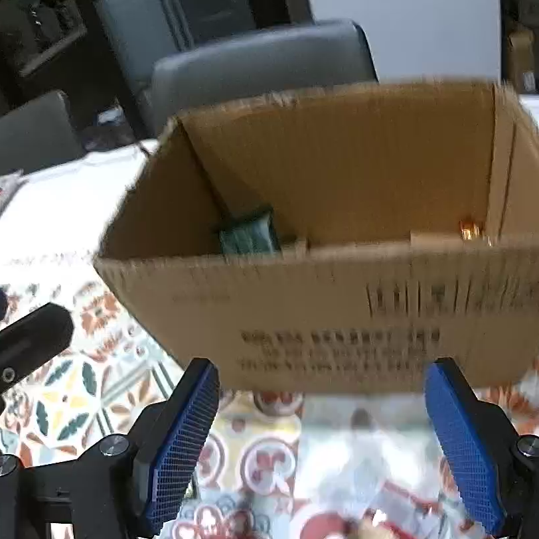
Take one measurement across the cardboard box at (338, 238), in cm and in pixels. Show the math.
Real size ≈ 19.5 cm
Opposite edges: (334, 89), (344, 392)
Size in the image = √((344 − 334)² + (392 − 89)²) = 303 px
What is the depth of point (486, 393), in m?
0.248
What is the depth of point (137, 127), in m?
1.554
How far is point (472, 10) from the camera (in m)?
1.034
